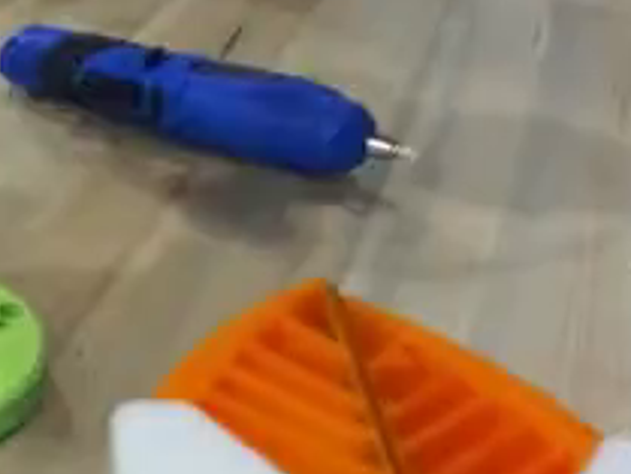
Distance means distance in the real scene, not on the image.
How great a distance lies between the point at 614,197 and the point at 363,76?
0.162m

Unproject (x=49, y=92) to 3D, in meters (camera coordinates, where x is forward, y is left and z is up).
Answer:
(0.588, 0.144, 0.080)

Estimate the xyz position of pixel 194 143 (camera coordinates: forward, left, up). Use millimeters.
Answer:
(568, 62, 48)

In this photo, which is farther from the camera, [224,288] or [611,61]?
[611,61]

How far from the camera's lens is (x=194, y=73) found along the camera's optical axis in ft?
1.841

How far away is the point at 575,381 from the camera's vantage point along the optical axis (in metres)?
0.466

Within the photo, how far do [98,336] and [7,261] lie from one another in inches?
2.58

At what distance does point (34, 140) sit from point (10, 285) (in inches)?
5.10

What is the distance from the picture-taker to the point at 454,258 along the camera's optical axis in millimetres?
528

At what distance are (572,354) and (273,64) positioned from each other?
0.918 ft

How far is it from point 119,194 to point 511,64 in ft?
0.952

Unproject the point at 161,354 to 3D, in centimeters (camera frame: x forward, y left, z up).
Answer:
(43.7, 6.1, -4.7)

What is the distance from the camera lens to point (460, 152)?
0.613 m

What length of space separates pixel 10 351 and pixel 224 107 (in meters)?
0.201

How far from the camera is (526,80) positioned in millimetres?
701

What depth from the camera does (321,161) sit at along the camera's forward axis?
1.792 feet

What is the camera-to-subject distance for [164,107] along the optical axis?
1.838 ft

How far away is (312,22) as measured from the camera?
739mm

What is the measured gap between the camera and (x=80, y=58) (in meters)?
0.576
